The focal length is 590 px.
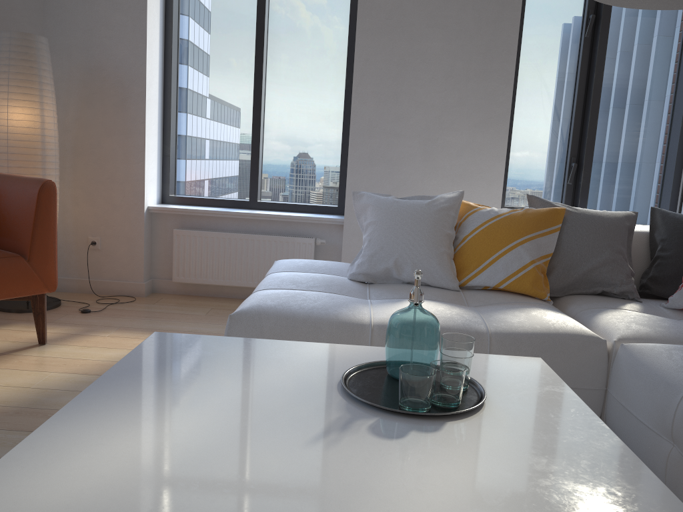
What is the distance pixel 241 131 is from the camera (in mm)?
4220

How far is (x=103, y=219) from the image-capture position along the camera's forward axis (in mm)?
3867

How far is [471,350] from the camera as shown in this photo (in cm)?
135

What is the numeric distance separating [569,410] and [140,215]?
320 centimetres

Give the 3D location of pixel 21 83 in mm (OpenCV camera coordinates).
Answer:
(-1736, -936, 3211)

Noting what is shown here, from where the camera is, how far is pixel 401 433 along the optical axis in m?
1.13

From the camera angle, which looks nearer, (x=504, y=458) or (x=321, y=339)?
(x=504, y=458)

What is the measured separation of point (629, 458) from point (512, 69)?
10.0ft

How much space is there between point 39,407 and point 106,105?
2224mm

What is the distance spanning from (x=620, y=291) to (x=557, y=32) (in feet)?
7.38

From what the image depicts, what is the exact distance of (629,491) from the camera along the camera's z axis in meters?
0.96

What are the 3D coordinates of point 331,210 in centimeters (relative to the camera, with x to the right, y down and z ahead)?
(-7, -32, 416)

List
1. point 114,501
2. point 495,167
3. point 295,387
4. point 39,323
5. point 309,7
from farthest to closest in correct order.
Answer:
point 309,7 → point 495,167 → point 39,323 → point 295,387 → point 114,501

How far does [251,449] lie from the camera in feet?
3.37

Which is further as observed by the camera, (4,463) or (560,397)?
(560,397)

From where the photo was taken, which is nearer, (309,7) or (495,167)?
(495,167)

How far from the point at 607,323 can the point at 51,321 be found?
2.78 meters

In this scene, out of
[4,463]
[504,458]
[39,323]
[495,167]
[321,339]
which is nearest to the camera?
[4,463]

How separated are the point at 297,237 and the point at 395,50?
4.38ft

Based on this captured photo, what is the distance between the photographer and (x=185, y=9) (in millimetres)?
4104

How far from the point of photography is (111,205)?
3.85 m

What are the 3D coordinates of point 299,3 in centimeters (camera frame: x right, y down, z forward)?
(-29, -174, 408)

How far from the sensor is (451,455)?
41.3 inches
